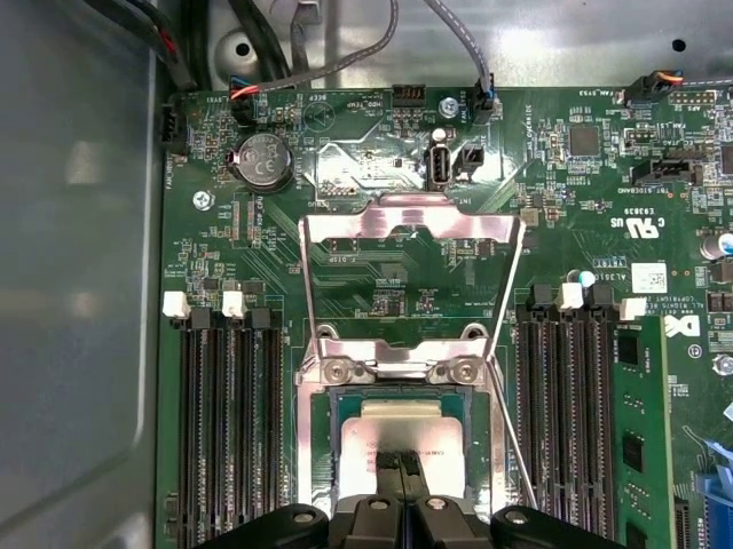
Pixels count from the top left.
**Question:** How far off is the spot at (31, 128) from whoever took this picture (mm)?
**Answer:** 111

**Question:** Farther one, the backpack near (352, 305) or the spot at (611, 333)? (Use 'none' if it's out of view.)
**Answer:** none

**Question:** So how far away from us is the cpu cover near (408, 219) in this picture (mm)? (Use 'none' if it's out of view.)
**Answer:** 120

